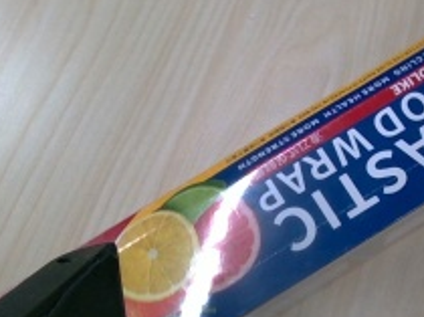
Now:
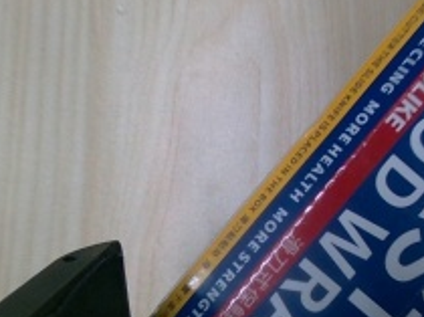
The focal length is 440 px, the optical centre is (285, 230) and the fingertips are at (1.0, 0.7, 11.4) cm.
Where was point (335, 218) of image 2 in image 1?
[345, 130]
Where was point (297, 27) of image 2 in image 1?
[362, 55]
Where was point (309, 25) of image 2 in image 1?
[371, 56]
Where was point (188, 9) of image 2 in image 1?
[295, 27]
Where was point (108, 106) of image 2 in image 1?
[222, 70]
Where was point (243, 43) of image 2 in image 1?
[324, 56]
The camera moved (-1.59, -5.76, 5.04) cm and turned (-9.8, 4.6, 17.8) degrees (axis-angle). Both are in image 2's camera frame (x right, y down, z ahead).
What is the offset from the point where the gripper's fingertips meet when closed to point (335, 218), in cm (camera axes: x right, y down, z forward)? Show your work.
Match in image 1: (345, 130)
Lens distortion: small
Corrected for the turn = (345, 130) rotated by (9.8, -4.6, -17.8) degrees = (265, 40)
Shift in y = 40 − 218 = -178 px
Pixels from centre = 40 − 230 = -190 px
Depth = (focal length × move down − pixels from centre × move ahead) / shift = (440 × (-5.76) − (-190) × 5.04) / (-178) = (-2534.4 − (-957.6)) / (-178) = -1576.8 / (-178) = 8.9 cm
Right of the camera = (x − centre x) × depth / focal length = (335 − 285) × 8.9 / 440 = 1.0 cm
Down from the camera = (y − centre y) × depth / focal length = (218 − 230) × 8.9 / 440 = -0.2 cm
From the fingertips = (right, down, depth) − fingertips = (1.0, -0.2, 8.9) − (1.0, 0.7, 11.4) = (0.0, -0.9, -2.5) cm
Between the fingers? maybe
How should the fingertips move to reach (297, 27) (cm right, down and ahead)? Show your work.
Match in image 1: (362, 55)
Lens distortion: small
Corrected for the turn = (362, 55) rotated by (9.8, -4.6, -17.8) degrees = (258, -48)
Shift in y = -48 − 27 = -75 px
Pixels from centre = -48 − 230 = -278 px
Depth = (focal length × move down − pixels from centre × move ahead) / shift = (440 × (-5.76) − (-278) × 5.04) / (-75) = (-2534.4 − (-1401.12)) / (-75) = -1133.28 / (-75) = 15.1 cm
Right of the camera = (x − centre x) × depth / focal length = (297 − 285) × 15.1 / 440 = 0.4 cm
Down from the camera = (y − centre y) × depth / focal length = (27 − 230) × 15.1 / 440 = -7.0 cm
From the fingertips = (right, down, depth) − fingertips = (0.4, -7.0, 15.1) − (1.0, 0.7, 11.4) = (-0.6, -7.7, 3.7) cm
Between the fingers? no
